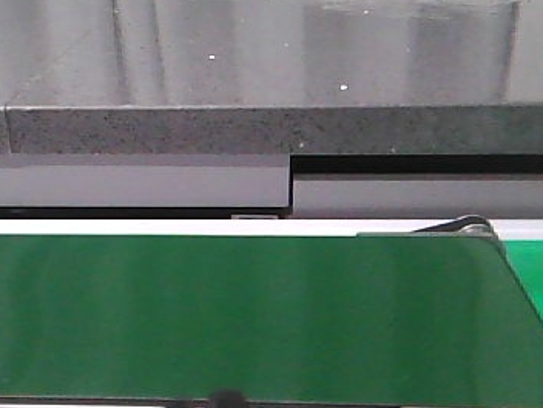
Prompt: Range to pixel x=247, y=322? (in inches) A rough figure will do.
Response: about 14in

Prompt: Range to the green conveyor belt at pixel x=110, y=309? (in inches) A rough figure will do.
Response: about 14in

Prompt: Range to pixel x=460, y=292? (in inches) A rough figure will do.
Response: about 15in

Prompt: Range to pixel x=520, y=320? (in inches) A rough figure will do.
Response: about 14in

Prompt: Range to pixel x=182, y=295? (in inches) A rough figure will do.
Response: about 15in

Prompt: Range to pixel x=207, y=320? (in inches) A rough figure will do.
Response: about 14in

